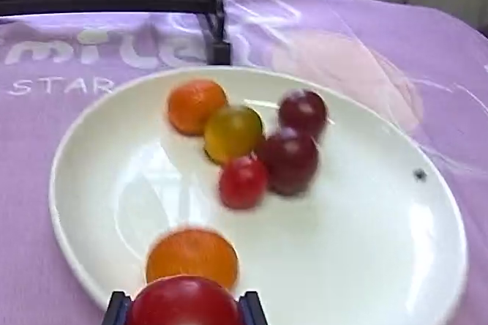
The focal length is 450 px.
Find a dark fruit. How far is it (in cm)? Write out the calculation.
Position in the image: (288, 151)
Edges: (278, 131), (303, 189)
Apparent size = √((303 − 278)² + (189 − 131)²) = 63 px
Physical size ≈ 4.0 cm
Depth = focal length × physical size ÷ apparent size = 450 × 4.0 ÷ 63 = 28.6 cm
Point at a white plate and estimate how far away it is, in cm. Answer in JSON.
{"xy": [357, 267], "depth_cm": 25.3}
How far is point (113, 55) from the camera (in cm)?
39.2
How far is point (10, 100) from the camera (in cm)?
33.3
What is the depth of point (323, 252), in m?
0.260
